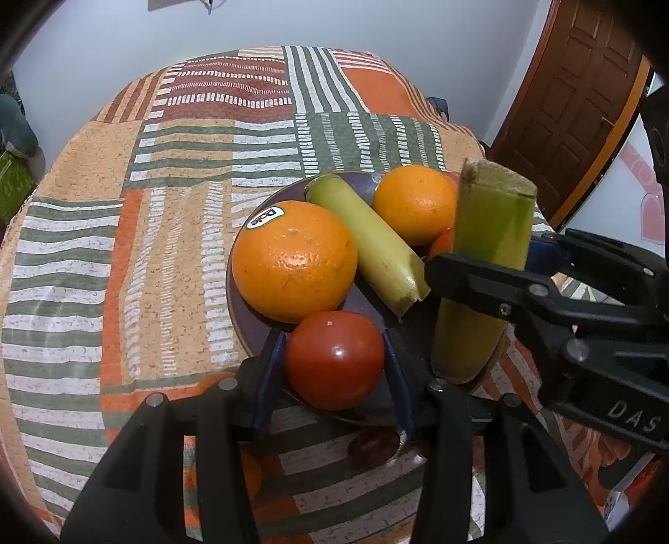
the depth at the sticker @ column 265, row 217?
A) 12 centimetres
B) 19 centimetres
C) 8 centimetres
A
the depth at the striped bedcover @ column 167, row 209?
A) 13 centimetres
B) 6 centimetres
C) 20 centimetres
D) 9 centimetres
C
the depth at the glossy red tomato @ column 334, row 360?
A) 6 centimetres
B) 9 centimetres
B
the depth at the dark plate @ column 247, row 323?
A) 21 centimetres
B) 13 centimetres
B
